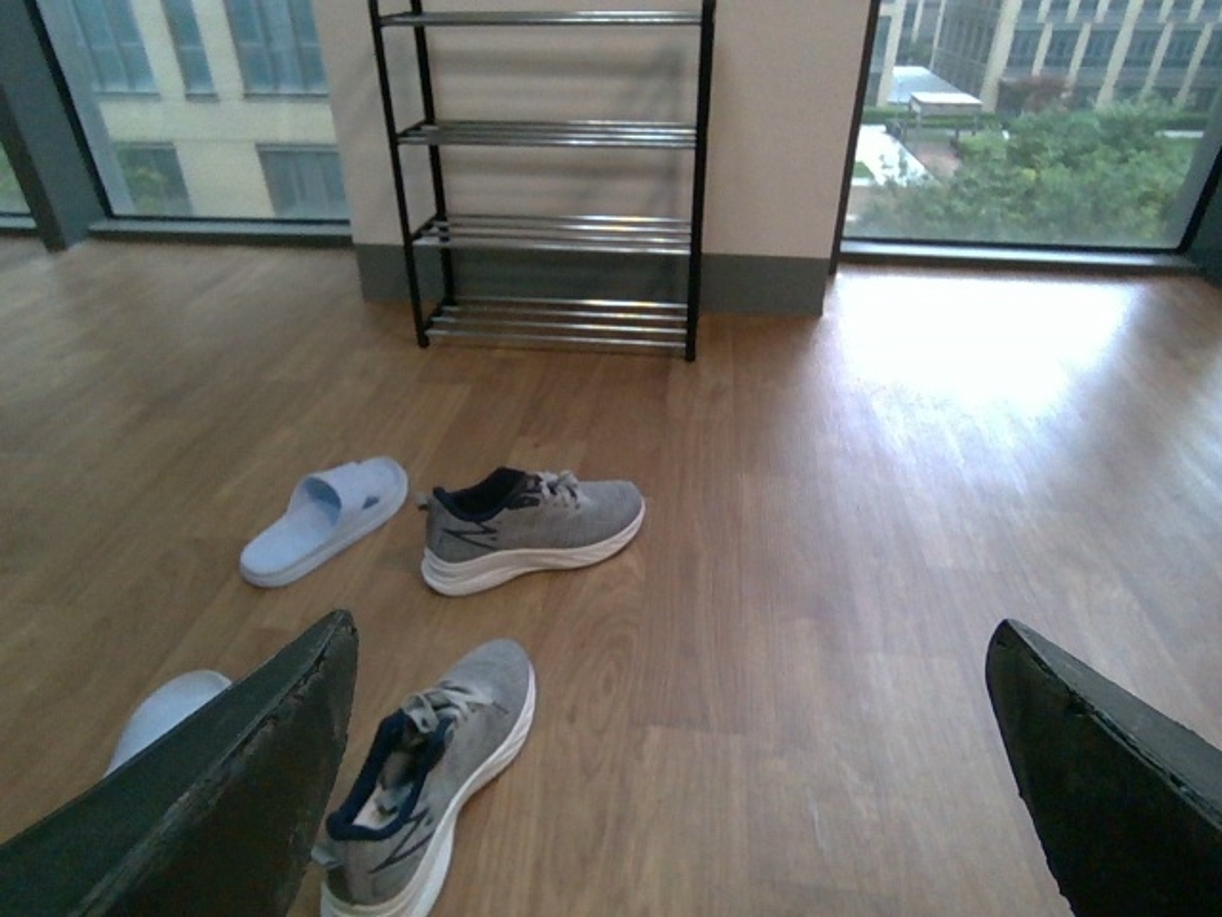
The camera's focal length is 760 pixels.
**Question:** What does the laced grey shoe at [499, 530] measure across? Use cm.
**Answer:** 11.4 cm.

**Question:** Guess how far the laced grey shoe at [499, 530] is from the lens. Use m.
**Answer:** 0.834 m.

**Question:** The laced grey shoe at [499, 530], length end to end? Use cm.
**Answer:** 26.1 cm.

